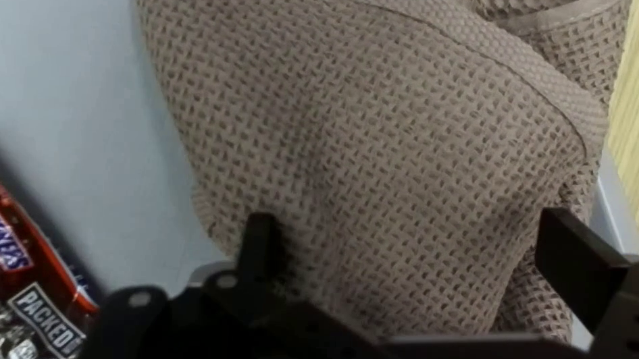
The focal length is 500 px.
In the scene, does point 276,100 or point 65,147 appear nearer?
point 276,100

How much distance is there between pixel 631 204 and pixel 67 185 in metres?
0.245

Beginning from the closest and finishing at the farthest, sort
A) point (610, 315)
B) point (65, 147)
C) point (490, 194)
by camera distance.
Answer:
point (610, 315) < point (490, 194) < point (65, 147)

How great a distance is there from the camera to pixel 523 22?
191 millimetres

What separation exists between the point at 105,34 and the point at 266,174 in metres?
0.084

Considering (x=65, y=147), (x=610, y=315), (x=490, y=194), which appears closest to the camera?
(x=610, y=315)

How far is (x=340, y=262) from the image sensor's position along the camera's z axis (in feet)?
0.528

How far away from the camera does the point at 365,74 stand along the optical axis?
0.163 metres

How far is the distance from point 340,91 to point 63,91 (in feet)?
0.335

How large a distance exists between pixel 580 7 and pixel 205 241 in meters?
0.165

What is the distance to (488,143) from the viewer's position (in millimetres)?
158

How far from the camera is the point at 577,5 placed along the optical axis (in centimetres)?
17.9

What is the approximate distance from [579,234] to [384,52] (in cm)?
8.1

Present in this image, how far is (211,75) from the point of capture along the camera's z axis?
163 mm

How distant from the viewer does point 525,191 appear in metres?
0.159

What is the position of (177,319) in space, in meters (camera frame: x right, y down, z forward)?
(-0.032, 0.032, 0.111)

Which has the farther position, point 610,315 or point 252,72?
point 252,72

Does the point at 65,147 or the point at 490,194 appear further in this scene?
the point at 65,147

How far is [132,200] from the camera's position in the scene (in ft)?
0.621

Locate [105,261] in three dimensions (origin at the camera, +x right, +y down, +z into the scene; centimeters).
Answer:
(-8.3, 3.2, 19.0)

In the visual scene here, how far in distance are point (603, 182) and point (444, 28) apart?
0.100 metres

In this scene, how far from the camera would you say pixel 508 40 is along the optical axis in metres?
0.176

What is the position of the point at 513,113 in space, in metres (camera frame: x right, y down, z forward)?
(0.062, -0.021, 0.159)
